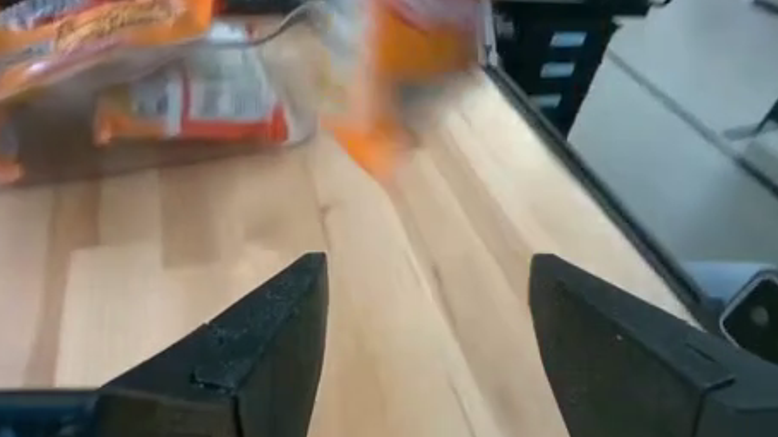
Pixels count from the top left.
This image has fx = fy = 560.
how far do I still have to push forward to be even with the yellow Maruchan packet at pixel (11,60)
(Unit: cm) 17.0 centimeters
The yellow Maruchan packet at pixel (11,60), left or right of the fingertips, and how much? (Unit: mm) left 187 millimeters
